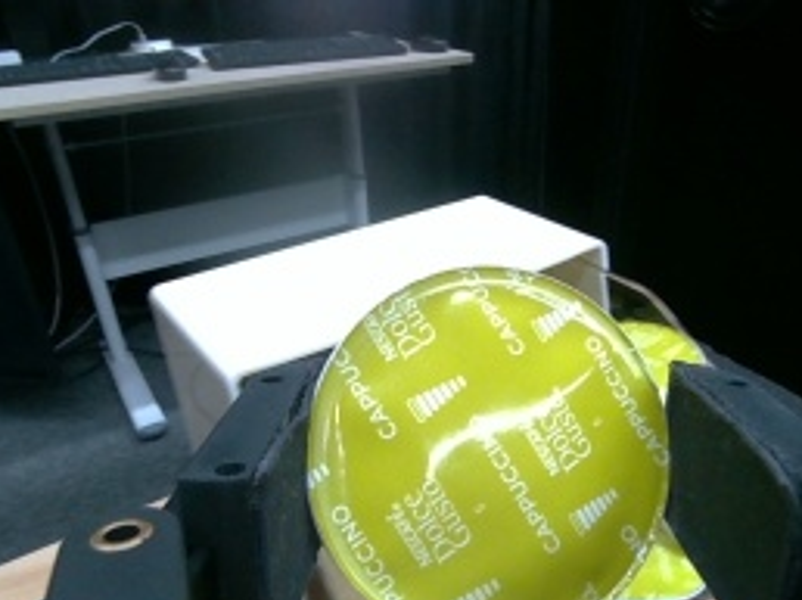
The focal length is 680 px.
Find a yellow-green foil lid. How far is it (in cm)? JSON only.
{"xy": [489, 421], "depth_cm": 8.5}
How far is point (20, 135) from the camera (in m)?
1.551
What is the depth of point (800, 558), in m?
0.068
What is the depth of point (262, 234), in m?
1.883
